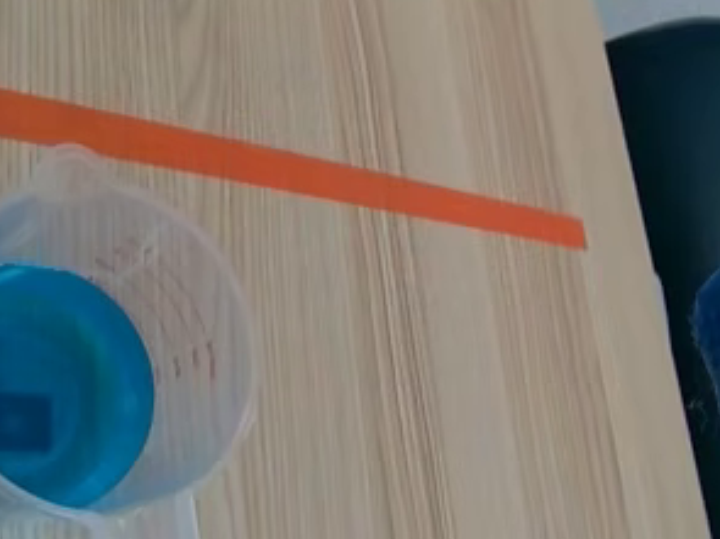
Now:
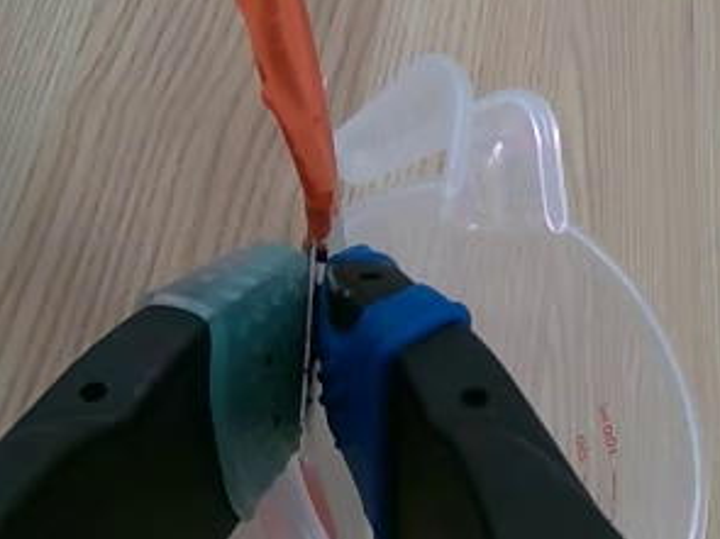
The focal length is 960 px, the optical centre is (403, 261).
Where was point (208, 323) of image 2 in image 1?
on the gripper
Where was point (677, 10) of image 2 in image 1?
out of view
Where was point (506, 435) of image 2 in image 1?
on the gripper
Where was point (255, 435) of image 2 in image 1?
on the gripper
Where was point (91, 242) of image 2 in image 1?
out of view
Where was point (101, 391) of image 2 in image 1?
on the gripper
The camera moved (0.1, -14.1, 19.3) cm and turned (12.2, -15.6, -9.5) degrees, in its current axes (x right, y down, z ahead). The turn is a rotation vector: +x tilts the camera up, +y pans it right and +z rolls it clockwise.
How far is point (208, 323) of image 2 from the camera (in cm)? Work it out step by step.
Same point in image 1: it moves with the camera, so can't triangulate
Depth by eye ≈ 9.9 cm
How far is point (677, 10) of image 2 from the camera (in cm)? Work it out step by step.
Same point in image 1: out of view, so can't triangulate
Depth by eye ≈ 40.9 cm
